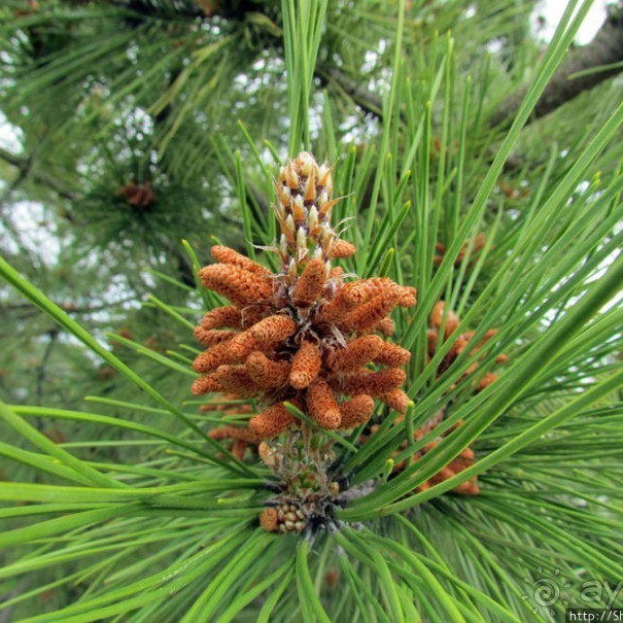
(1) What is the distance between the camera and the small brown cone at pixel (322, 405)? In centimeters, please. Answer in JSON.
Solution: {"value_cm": 16.8}
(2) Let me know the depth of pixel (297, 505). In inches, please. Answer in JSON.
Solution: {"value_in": 8.1}
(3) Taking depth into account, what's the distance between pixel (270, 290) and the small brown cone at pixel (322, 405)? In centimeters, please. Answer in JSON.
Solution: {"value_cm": 3.7}
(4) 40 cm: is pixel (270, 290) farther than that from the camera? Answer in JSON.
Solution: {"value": false}
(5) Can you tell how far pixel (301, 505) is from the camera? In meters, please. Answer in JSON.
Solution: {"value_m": 0.204}
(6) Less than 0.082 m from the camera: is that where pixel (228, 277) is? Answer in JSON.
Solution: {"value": false}
